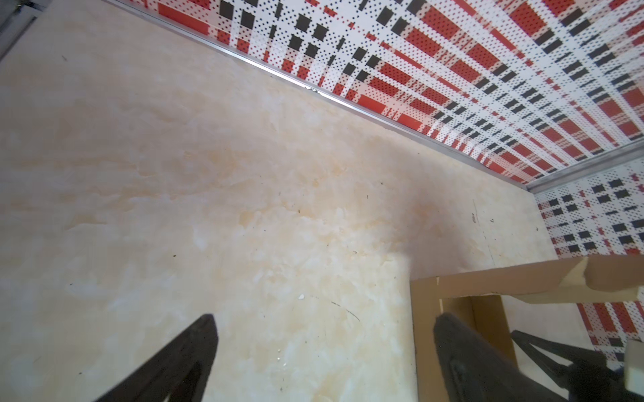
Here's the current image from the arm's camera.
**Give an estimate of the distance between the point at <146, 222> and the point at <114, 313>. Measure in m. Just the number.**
0.077

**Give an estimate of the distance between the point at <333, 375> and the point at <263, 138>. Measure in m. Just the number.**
0.297

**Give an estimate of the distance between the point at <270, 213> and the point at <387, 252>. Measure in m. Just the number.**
0.192

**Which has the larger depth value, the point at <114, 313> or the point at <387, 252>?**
point at <387, 252>

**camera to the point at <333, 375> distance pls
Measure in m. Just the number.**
0.260

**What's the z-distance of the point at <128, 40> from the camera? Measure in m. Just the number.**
0.286

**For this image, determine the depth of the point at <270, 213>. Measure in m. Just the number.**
0.293

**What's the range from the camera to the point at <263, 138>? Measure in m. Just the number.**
0.329

